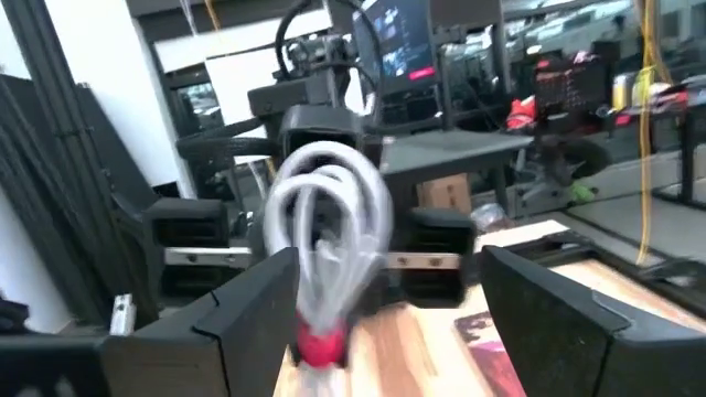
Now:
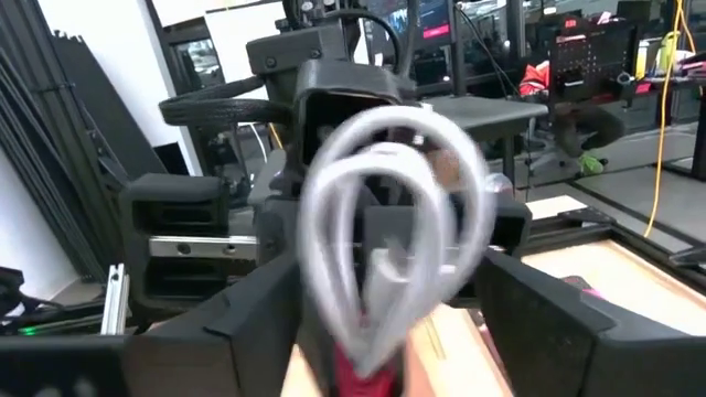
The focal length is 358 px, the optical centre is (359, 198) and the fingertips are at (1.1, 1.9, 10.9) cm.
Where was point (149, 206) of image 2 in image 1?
[164, 224]
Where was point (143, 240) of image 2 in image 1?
[160, 251]
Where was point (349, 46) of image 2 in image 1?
[339, 90]
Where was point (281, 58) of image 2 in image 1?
[276, 103]
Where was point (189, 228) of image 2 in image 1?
[196, 242]
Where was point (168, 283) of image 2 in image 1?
[179, 288]
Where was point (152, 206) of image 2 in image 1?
[167, 224]
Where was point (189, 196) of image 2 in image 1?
[196, 214]
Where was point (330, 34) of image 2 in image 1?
[314, 83]
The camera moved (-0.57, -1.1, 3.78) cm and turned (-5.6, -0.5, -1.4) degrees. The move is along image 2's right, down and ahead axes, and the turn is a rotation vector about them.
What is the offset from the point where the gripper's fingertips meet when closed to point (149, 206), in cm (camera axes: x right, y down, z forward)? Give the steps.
Same point in image 1: (164, 224)
Lens distortion: small
Corrected for the turn = (164, 224) rotated by (5.6, 0.5, 1.4) degrees = (168, 184)
Shift in y = 184 - 206 = -22 px
Pixels from centre = 184 - 198 = -14 px
Depth = (focal length × move down - pixels from centre × move ahead) / shift = (358 × (-1.1) - (-14) × 3.78) / (-22) = (-393.8 - (-52.92)) / (-22) = -340.88 / (-22) = 15.5 cm
Right of the camera = (x - centre x) × depth / focal length = (149 - 359) × 15.5 / 358 = -9.1 cm
Down from the camera = (y - centre y) × depth / focal length = (206 - 198) × 15.5 / 358 = 0.3 cm
Offset = (right, down, depth) - fingertips = (-9.1, 0.3, 15.5) - (1.1, 1.9, 10.9) = (-10.2, -1.6, 4.6) cm
Between the fingers? no
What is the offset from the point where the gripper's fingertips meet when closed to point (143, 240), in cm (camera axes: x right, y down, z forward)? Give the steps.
Same point in image 1: (160, 251)
Lens distortion: small
Corrected for the turn = (160, 251) rotated by (5.6, 0.5, 1.4) degrees = (165, 211)
Shift in y = 211 - 240 = -29 px
Pixels from centre = 211 - 198 = 13 px
Depth = (focal length × move down - pixels from centre × move ahead) / shift = (358 × (-1.1) - 13 × 3.78) / (-29) = (-393.8 - 49.14) / (-29) = -442.94 / (-29) = 15.3 cm
Right of the camera = (x - centre x) × depth / focal length = (143 - 359) × 15.3 / 358 = -9.2 cm
Down from the camera = (y - centre y) × depth / focal length = (240 - 198) × 15.3 / 358 = 1.8 cm
Offset = (right, down, depth) - fingertips = (-9.2, 1.8, 15.3) - (1.1, 1.9, 10.9) = (-10.3, -0.1, 4.4) cm
Between the fingers? no
